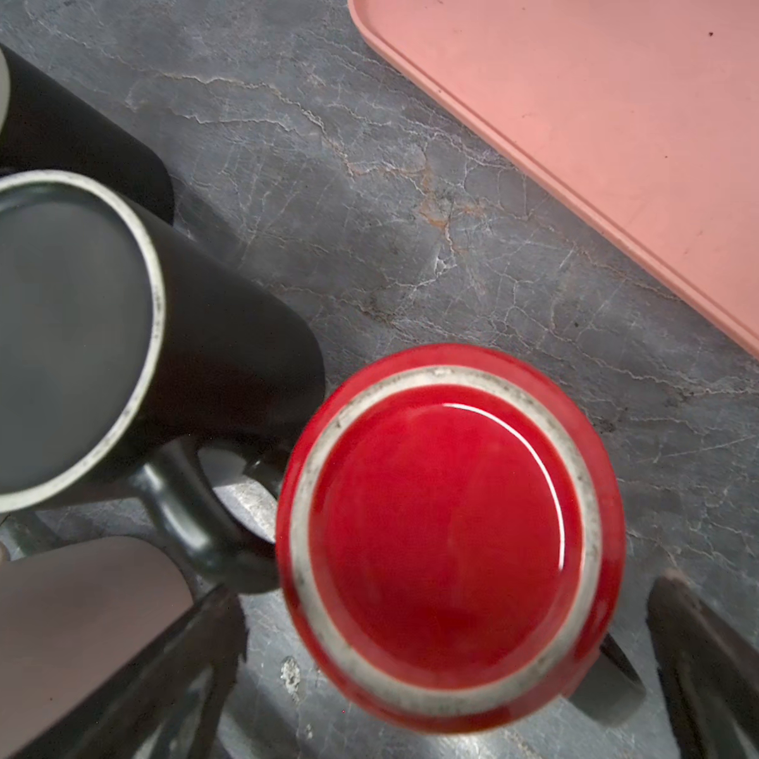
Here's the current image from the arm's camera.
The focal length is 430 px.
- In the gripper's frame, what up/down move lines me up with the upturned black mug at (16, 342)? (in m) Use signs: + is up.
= 0.045
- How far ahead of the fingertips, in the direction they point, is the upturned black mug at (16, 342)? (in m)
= 0.034
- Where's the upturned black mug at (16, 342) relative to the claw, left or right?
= left
